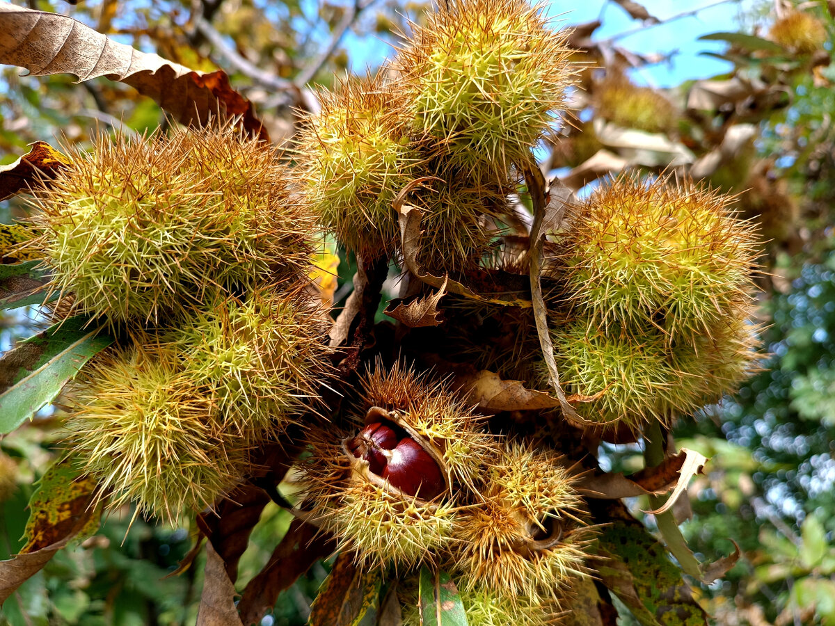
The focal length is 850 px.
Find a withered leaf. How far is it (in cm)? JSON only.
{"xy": [543, 224], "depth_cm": 30.8}
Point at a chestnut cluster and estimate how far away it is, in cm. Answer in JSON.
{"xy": [445, 494], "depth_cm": 28.9}
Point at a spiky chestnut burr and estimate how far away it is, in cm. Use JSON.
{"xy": [167, 222], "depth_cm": 26.7}
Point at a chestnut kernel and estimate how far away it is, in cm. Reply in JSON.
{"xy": [414, 471], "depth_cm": 28.3}
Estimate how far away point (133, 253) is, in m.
0.262
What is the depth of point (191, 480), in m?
0.271
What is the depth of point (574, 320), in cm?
30.9
